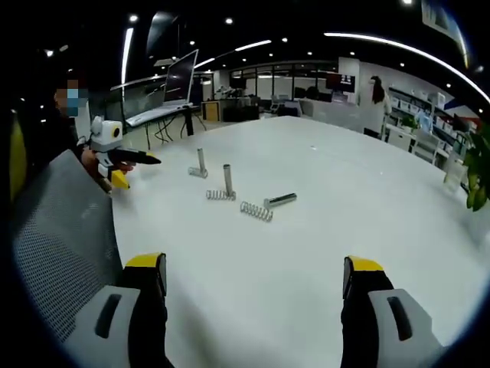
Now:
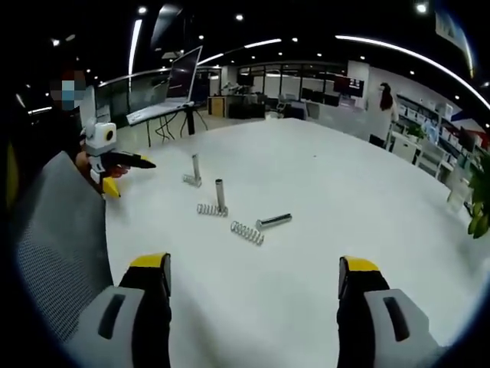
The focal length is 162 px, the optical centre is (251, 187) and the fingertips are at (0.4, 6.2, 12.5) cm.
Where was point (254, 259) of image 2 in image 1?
[262, 240]
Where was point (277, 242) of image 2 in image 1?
[285, 220]
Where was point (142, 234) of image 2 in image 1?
[151, 223]
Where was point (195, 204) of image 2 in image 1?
[204, 191]
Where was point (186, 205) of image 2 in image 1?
[193, 194]
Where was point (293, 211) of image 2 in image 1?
[297, 191]
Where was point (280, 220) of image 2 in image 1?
[286, 199]
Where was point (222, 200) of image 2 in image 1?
[230, 185]
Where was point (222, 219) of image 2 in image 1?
[231, 202]
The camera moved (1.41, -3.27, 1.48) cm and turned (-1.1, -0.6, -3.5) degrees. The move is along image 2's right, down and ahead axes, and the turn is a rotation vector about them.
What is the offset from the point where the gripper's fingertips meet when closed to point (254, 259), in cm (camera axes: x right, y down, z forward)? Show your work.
Same point in image 1: (262, 240)
Lens distortion: too large to triangulate
Estimated depth ≈ 19.7 cm
Right of the camera ≈ 0.4 cm
Down from the camera ≈ 9.4 cm
Offset = (right, down, depth) - fingertips = (0.4, 9.4, 19.7) - (0.4, 6.2, 12.5) = (0.0, 3.2, 7.2) cm
Between the fingers? no
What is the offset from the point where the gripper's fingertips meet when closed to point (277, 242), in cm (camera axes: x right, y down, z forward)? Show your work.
Same point in image 1: (285, 220)
Lens distortion: too large to triangulate
Estimated depth ≈ 22.1 cm
Right of the camera ≈ 3.7 cm
Down from the camera ≈ 7.9 cm
Offset = (right, down, depth) - fingertips = (3.7, 7.9, 22.1) - (0.4, 6.2, 12.5) = (3.3, 1.7, 9.6) cm
Between the fingers? no
